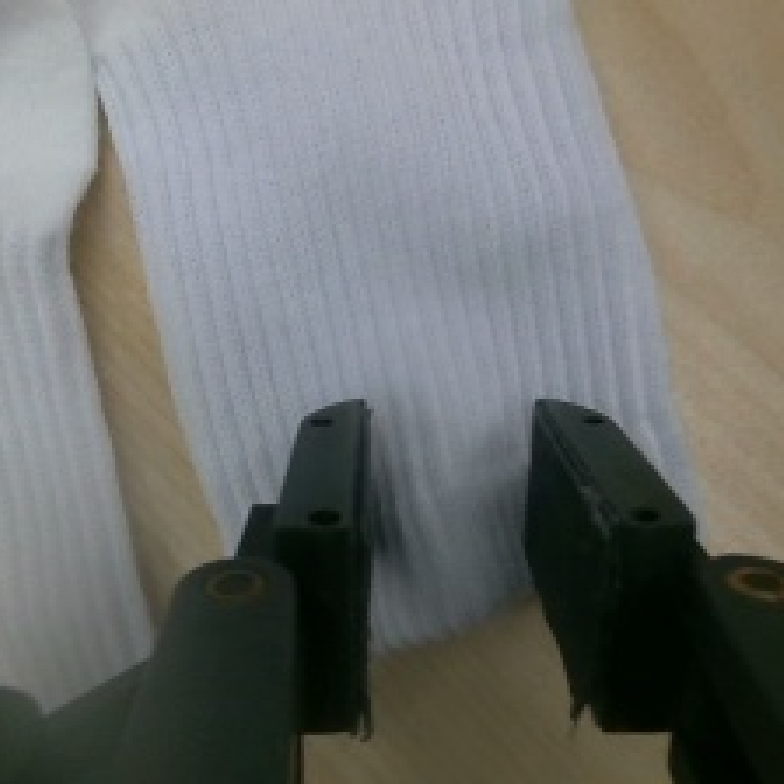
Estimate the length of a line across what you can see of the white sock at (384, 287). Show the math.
Physical size ≈ 7.3 cm
Endpoints: (167, 342), (635, 224)
Size in the image = sqrt((635 - 167)^2 + (342 - 224)^2) = 483 px
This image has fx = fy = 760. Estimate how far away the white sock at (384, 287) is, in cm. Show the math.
Distance from the camera = focal length * physical size / size in the image = 760 * 7.3 / 483 = 11.5 cm
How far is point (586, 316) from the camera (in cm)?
11.2
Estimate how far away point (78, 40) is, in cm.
11.6
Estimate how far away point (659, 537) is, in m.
0.07
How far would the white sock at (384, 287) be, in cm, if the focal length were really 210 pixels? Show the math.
Distance from the camera = focal length * physical size / size in the image = 210 * 7.3 / 483 = 3.2 cm
